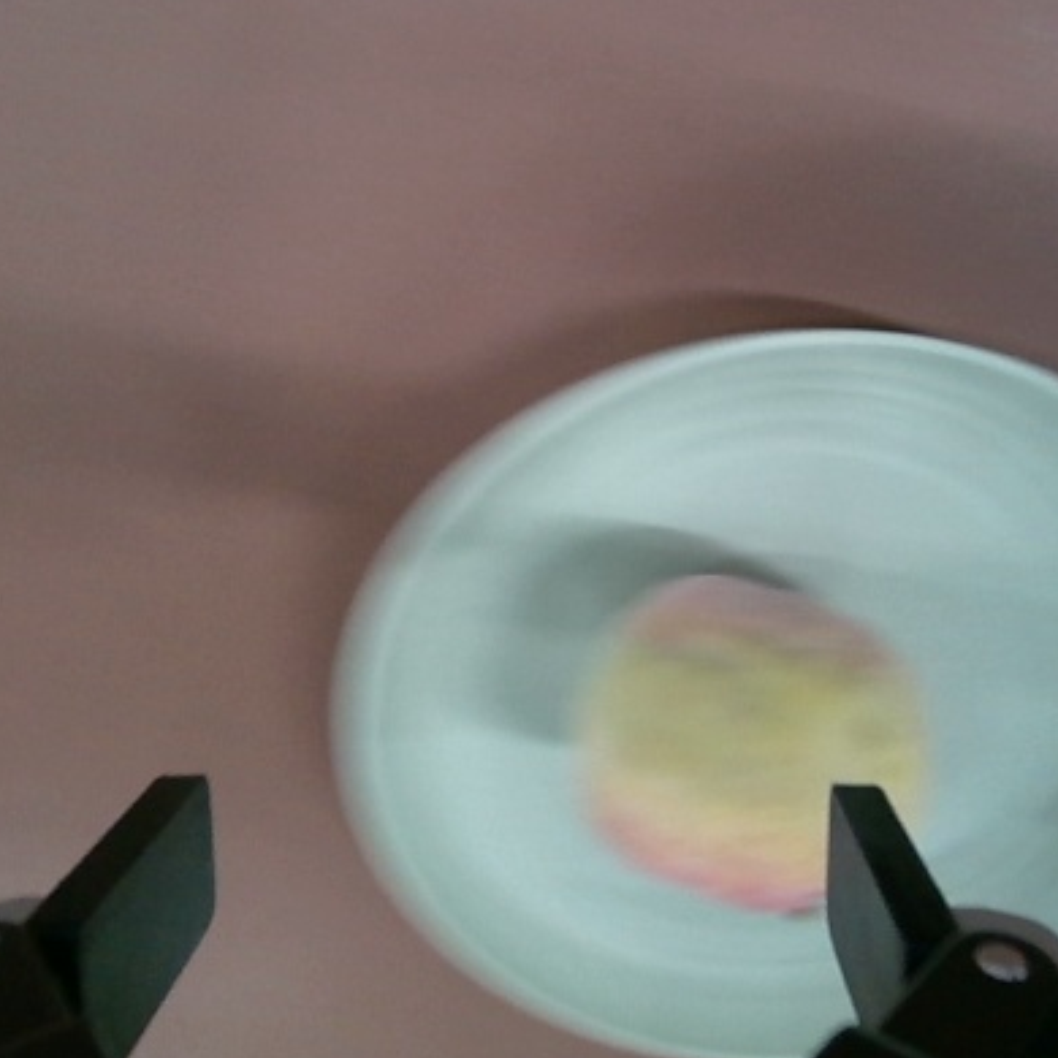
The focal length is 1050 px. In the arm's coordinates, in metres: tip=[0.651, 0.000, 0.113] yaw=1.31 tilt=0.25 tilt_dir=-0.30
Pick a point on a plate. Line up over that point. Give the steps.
Plate: at (945, 489)
Where the gripper would land: (552, 519)
Gap right in the picture ≈ 0.098 m
Gap up in the picture ≈ 0.005 m
Picture right, in the arm's axes = (cos(yaw), sin(yaw)) = (cos(1.31), sin(1.31)) = (0.258, 0.966)
Picture up, in the arm's axes = (-sin(yaw), cos(yaw)) = (-0.966, 0.258)
Move = gap right × picture right + gap up × picture up = 0.098 × (0.258, 0.966) + 0.005 × (-0.966, 0.258) = (0.020, 0.096) m
Target = tip + move = (0.651, 0.000) + (0.020, 0.096) = (0.671, 0.096) m
Distance to move = √(0.020² + 0.096²) = 0.098 m
Already lined up (within 0.02 m)? 0.098 ≥ 0.02, so no
